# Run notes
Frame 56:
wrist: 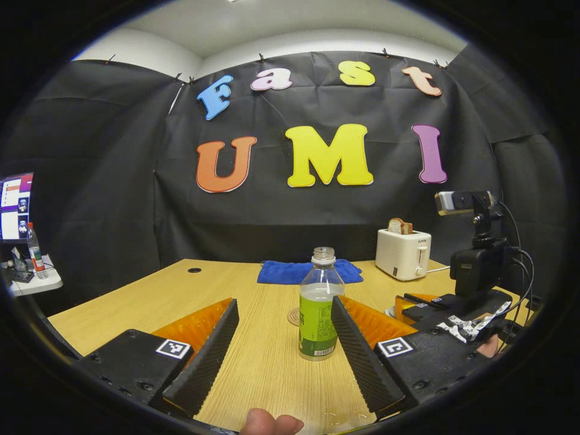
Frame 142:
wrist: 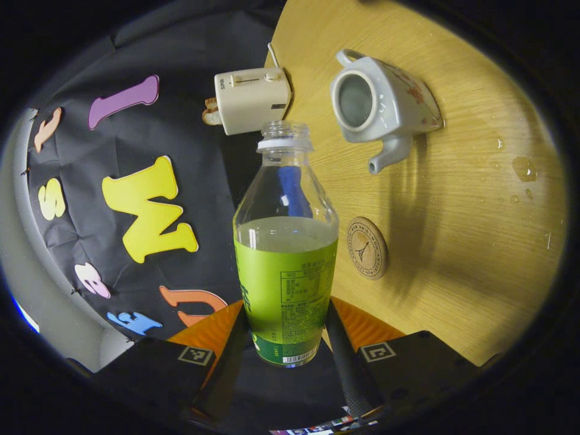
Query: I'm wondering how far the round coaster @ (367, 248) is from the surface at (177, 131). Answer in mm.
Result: approximately 580 mm
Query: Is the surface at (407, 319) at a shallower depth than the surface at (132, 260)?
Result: yes
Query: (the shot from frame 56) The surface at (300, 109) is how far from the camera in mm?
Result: approximately 715 mm
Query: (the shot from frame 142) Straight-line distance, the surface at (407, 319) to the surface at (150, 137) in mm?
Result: approximately 774 mm
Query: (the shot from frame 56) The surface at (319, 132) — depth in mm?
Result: approximately 699 mm
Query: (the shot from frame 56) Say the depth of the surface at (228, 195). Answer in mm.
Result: approximately 757 mm
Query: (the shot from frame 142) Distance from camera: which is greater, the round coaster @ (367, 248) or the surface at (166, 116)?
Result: the surface at (166, 116)
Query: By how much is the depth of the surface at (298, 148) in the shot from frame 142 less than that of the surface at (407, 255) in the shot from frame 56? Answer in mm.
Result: 376 mm
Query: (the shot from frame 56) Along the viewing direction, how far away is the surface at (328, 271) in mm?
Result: approximately 219 mm
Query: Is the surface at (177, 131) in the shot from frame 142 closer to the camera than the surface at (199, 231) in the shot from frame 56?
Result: yes
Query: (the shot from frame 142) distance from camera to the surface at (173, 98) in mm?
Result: approximately 389 mm
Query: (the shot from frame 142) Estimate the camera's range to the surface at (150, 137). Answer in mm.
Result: approximately 403 mm
